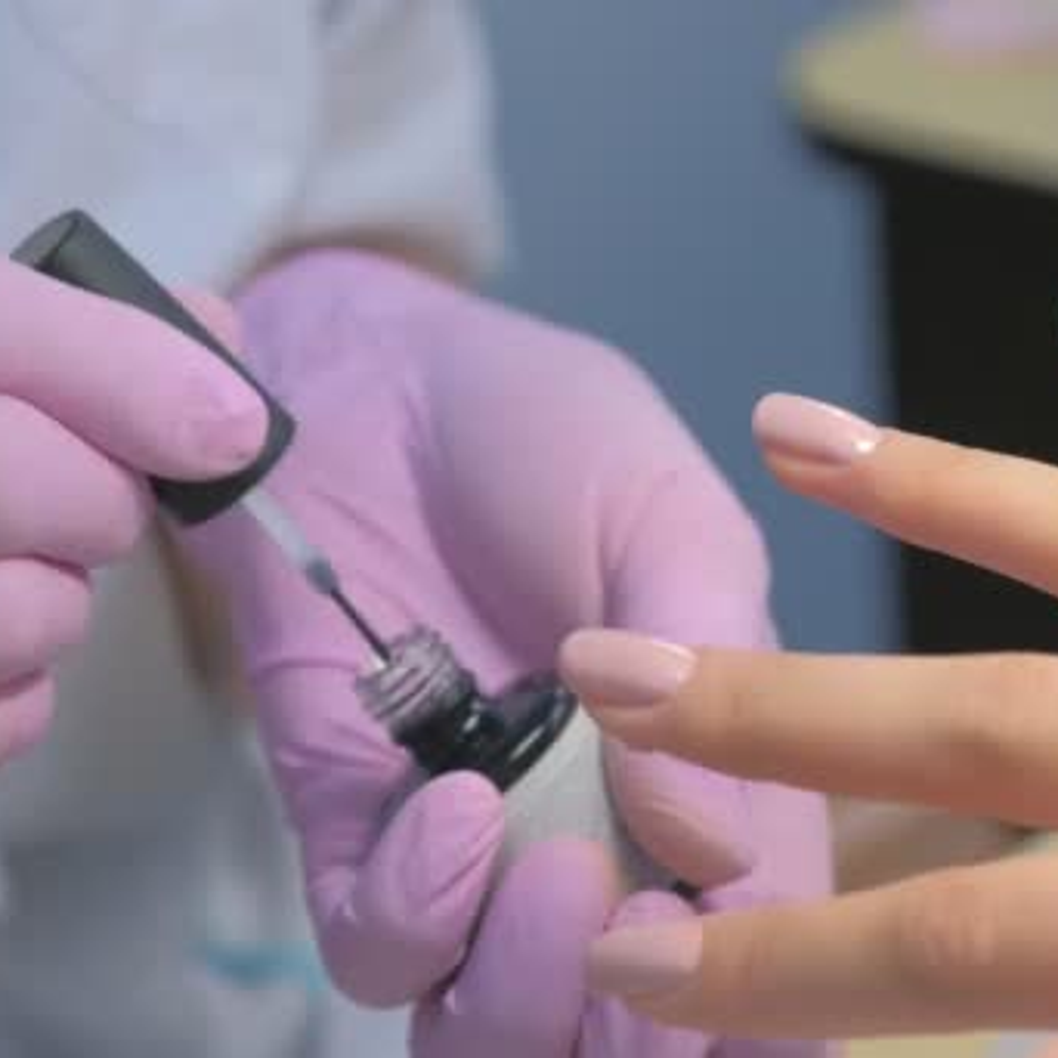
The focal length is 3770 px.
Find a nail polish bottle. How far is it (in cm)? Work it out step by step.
Position in the image: (505, 747)
Endpoints: (378, 657), (672, 883)
Size in the image = √((672 − 378)² + (883 − 657)²) = 371 px
True size ≈ 4.2 cm
Distance from the camera = focal length × true size ÷ size in the image = 3770 × 4.2 ÷ 371 = 42.7 cm
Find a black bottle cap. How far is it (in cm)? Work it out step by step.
Position in the image: (143, 292)
Endpoints: (63, 215), (252, 487)
Size in the image = √((252 − 63)² + (487 − 215)²) = 331 px
True size ≈ 3.6 cm
Distance from the camera = focal length × true size ÷ size in the image = 3770 × 3.6 ÷ 331 = 41.0 cm
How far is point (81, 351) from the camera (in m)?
0.401
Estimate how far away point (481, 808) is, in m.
0.414
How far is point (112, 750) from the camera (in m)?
0.524
